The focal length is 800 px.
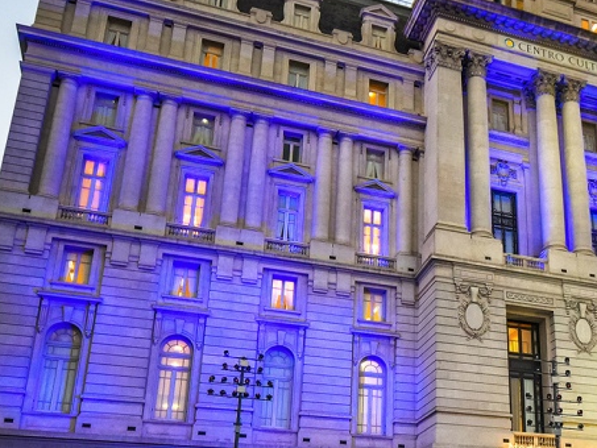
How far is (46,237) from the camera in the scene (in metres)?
38.7

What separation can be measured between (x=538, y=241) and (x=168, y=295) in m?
18.9

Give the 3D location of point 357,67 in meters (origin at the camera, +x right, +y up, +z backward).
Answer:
(3.47, 8.75, -46.31)

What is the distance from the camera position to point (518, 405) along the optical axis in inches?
1498

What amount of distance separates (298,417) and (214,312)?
241 inches

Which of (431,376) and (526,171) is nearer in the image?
(431,376)

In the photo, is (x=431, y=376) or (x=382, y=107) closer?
(x=431, y=376)

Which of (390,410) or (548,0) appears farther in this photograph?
(548,0)

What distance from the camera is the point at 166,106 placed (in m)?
42.9

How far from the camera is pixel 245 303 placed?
38674mm

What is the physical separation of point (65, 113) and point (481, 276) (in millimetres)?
21088

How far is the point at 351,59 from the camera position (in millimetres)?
46329

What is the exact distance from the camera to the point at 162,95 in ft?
141

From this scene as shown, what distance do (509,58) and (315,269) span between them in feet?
54.7

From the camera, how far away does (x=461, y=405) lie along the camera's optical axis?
35.6m

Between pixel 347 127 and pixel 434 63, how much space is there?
19.8 ft

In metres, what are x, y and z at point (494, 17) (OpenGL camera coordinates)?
(11.12, 11.75, -45.31)

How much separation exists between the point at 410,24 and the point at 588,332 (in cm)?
2110

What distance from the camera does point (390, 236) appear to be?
140 feet

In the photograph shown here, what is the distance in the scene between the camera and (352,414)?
3755 centimetres

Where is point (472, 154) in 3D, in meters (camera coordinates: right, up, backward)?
(9.18, 3.72, -42.13)
